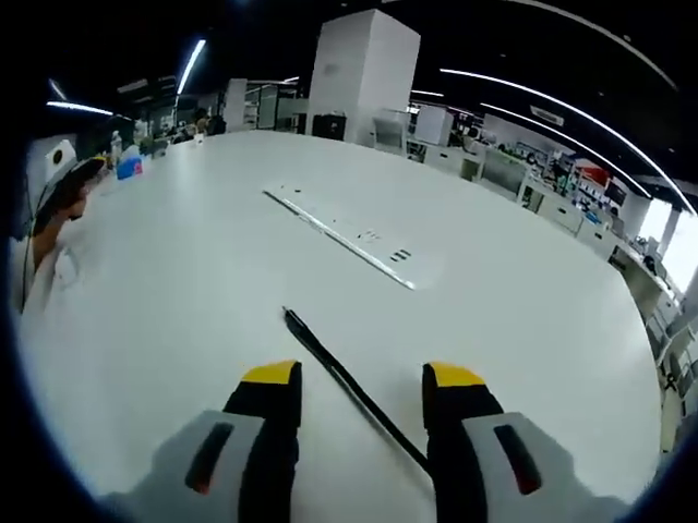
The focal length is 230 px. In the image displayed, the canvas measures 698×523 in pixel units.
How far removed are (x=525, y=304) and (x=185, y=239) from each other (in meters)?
0.386

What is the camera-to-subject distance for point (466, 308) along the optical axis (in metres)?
0.186

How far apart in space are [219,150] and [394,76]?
284.6cm

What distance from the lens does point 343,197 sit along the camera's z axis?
1.136ft

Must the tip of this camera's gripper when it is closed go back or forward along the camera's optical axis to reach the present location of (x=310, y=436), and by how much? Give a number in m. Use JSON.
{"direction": "back", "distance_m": 0.036}

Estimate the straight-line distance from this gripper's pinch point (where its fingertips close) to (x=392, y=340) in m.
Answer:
0.026

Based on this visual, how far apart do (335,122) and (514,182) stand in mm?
2083

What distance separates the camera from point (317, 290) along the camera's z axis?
0.181 metres

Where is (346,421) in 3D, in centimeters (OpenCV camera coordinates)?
(-0.8, 8.3, 10.2)

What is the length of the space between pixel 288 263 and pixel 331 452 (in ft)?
0.524

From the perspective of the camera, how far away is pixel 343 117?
7.828 ft

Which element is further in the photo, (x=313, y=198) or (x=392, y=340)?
(x=313, y=198)

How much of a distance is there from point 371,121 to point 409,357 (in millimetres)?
3044

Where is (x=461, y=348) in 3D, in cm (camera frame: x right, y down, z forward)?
(7.4, 6.1, 15.1)

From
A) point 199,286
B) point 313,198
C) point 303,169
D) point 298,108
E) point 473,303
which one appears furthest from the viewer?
point 298,108

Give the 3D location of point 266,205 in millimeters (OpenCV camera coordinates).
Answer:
(-135, -86, 300)

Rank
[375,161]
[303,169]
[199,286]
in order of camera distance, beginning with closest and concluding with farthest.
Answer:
[199,286], [303,169], [375,161]

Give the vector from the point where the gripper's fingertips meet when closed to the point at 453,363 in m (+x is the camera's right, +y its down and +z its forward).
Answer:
(0.051, 0.012, 0.012)

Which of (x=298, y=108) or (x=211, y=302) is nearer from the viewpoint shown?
(x=211, y=302)

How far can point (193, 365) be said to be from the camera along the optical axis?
0.107 metres

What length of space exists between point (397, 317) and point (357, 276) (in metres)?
0.055

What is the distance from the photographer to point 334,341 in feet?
0.476

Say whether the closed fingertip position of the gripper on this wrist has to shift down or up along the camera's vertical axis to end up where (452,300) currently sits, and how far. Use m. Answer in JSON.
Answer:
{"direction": "up", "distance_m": 0.025}

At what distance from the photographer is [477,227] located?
1.111 ft

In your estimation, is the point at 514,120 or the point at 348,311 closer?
the point at 348,311

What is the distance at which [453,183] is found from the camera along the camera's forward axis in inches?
22.86

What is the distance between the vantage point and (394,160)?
70.2 cm
